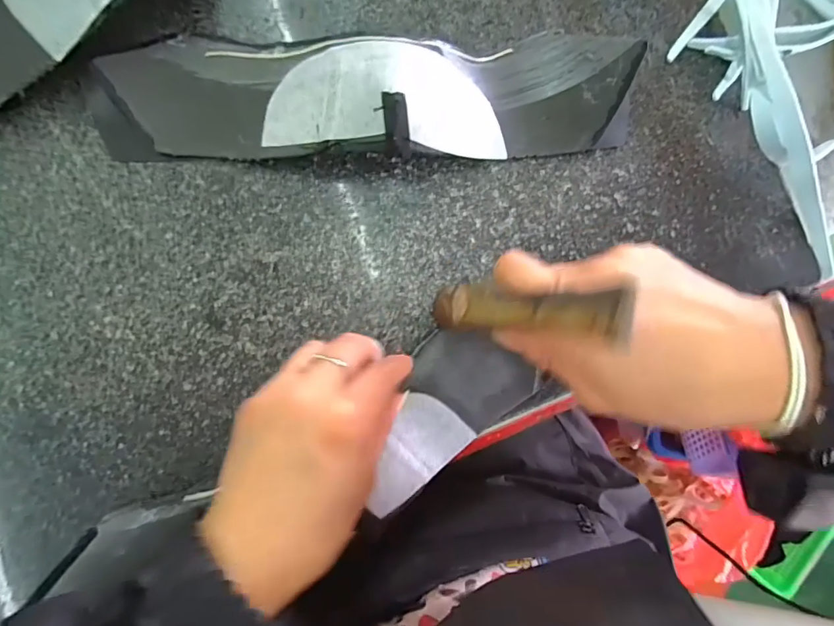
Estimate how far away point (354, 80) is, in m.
0.244
